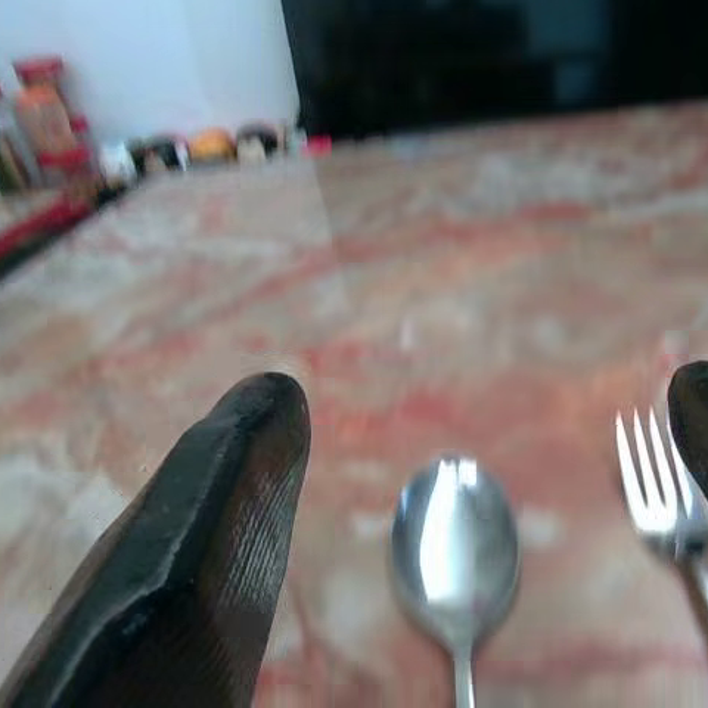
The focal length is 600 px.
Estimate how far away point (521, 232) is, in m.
0.447
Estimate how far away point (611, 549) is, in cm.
19.0
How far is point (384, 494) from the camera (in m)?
0.225
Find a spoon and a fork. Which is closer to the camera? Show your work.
Spoon: pixel (455, 550), depth: about 18.0 cm
Fork: pixel (664, 488), depth: about 20.7 cm
Compare the depths: 18.0 < 20.7
Closer: spoon
